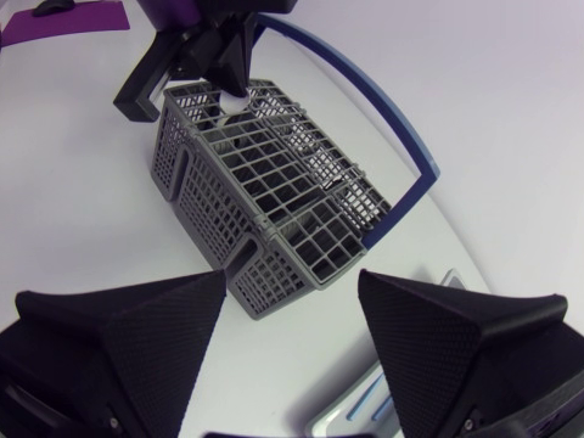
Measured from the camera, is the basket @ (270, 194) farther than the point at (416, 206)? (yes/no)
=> no
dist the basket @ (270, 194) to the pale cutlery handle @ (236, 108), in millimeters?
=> ~95 mm
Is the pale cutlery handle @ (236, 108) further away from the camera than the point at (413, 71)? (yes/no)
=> no
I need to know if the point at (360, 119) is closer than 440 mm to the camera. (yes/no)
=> no
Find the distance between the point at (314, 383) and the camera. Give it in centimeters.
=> ~25.9 cm
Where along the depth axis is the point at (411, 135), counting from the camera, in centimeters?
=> ~16.6 cm
